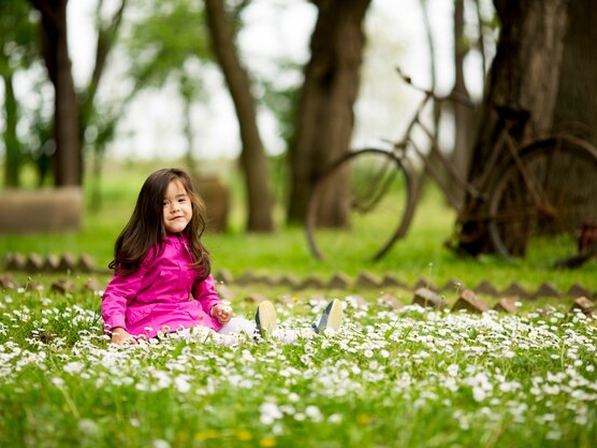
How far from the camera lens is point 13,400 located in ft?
9.42

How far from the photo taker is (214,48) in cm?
1275

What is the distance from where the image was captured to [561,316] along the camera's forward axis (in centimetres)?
468

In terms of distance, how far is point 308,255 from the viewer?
29.5ft

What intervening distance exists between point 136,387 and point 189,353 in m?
0.52

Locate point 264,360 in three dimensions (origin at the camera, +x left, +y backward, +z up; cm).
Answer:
(15, -334, -60)

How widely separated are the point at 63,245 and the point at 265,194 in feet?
12.6

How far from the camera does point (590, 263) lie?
7.22 m

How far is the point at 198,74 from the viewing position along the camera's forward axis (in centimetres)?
2513

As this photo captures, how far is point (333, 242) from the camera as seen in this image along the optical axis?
33.3ft

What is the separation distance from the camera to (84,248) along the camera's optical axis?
988 centimetres

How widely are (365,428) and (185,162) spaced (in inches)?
1017

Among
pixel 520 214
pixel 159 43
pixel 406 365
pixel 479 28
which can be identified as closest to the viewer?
pixel 406 365

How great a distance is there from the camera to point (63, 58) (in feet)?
42.6

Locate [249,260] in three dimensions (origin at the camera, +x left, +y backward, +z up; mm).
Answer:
(561, -8718, -419)

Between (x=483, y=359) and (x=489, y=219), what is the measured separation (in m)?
3.89

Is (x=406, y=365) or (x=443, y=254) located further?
(x=443, y=254)

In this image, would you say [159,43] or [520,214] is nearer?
[520,214]

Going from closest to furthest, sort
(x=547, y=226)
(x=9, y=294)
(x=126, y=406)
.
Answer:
(x=126, y=406) → (x=9, y=294) → (x=547, y=226)

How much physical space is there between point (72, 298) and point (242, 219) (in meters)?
15.4

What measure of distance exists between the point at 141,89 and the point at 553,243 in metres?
17.9

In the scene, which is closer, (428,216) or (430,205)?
(428,216)

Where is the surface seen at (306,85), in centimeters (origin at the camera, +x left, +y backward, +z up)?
(-14, -1322, 241)
